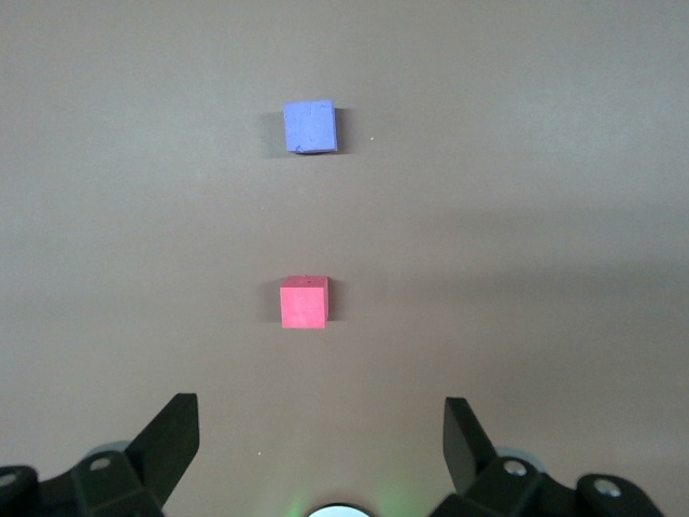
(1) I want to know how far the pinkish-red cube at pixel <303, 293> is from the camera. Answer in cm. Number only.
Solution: 56.1
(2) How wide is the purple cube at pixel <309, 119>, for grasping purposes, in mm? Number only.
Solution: 61
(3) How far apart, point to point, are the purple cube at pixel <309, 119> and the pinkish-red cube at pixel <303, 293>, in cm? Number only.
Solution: 22.4
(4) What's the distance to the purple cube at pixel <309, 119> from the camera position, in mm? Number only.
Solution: 513
